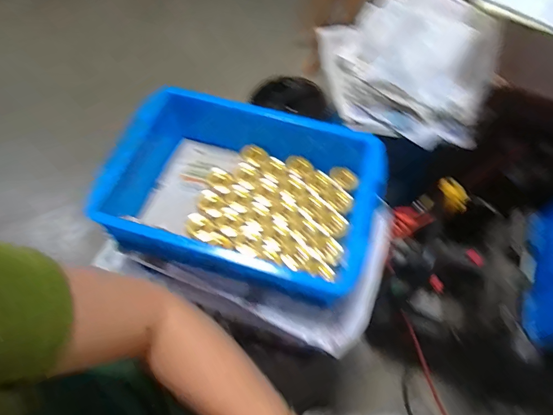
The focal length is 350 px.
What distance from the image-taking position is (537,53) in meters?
0.615

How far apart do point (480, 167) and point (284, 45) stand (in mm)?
1255

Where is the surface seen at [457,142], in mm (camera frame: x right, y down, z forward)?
(387, -138, 750)

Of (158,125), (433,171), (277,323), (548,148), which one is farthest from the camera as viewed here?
(433,171)

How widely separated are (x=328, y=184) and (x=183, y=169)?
240 mm

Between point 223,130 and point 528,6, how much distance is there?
0.650 metres

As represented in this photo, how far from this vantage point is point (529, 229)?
0.680 m

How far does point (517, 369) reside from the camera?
940 mm

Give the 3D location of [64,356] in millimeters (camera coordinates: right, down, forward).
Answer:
(-142, 100, 235)

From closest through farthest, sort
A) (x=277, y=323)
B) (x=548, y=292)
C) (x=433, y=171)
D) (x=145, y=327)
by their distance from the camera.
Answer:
(x=145, y=327) < (x=277, y=323) < (x=548, y=292) < (x=433, y=171)

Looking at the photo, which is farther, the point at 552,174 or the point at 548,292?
the point at 552,174

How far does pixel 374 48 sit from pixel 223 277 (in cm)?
65.7

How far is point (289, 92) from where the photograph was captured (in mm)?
1222

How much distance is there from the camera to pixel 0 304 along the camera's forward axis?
0.207 meters

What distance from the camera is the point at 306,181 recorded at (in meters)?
0.553

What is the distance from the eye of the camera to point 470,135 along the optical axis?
2.428ft

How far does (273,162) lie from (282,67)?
4.524ft

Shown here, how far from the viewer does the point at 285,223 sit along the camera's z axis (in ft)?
1.691

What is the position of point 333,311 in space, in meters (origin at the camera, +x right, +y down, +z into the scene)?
(0.076, 0.140, 0.475)

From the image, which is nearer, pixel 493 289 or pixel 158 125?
pixel 158 125

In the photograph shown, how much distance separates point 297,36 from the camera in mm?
1690

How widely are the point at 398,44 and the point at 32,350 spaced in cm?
93.4

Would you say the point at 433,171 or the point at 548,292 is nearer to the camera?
the point at 548,292
